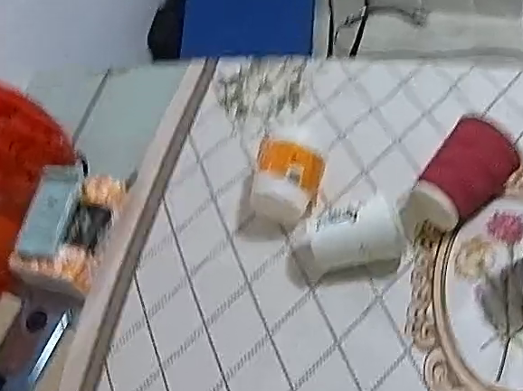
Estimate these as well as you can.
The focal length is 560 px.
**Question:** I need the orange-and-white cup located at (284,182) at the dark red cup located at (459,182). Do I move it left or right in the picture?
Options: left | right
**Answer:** right

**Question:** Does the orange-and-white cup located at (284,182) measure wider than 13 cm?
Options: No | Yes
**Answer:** No

